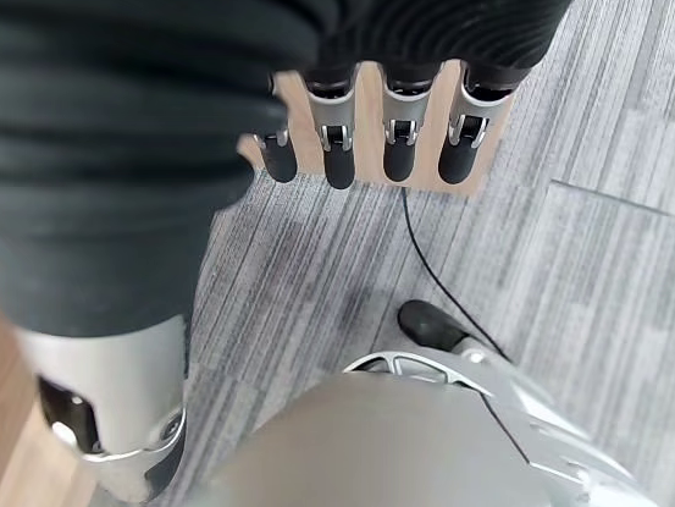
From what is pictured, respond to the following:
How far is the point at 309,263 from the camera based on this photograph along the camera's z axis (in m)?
0.657

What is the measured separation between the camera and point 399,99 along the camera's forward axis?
134 mm

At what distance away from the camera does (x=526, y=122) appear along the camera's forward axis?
663 millimetres

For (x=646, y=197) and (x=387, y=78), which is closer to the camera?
(x=387, y=78)

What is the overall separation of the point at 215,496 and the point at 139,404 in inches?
2.70

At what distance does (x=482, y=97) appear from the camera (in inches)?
5.08

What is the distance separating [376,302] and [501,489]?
0.506 meters

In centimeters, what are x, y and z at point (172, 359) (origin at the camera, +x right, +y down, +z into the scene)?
(-3.4, 2.2, 7.7)

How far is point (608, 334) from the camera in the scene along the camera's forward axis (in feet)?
1.918

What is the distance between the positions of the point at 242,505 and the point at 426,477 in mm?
60

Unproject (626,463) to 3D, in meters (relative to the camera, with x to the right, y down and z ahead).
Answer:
(0.413, 0.300, 0.545)

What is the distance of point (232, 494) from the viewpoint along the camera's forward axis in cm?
12.3

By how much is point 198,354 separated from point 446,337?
0.408m

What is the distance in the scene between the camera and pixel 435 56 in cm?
8.1

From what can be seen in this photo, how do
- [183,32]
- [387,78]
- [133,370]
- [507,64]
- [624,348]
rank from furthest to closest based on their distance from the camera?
[624,348] → [387,78] → [507,64] → [133,370] → [183,32]

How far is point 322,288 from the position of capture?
0.645 meters

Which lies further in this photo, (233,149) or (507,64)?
(507,64)
